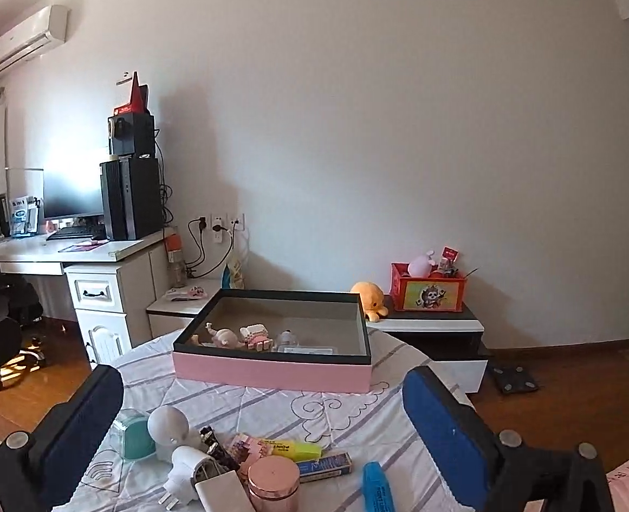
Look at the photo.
From where this photo was taken, how far away is point <500, 76>? Give it in cm. A rough figure will do.
140
From where this photo was taken, how far away is point <301, 114>? Give it in cm. A rough figure will do.
151
Between point <335, 265> and point <484, 220>, what's the distance? Give it in cm. A rough figure will do.
82
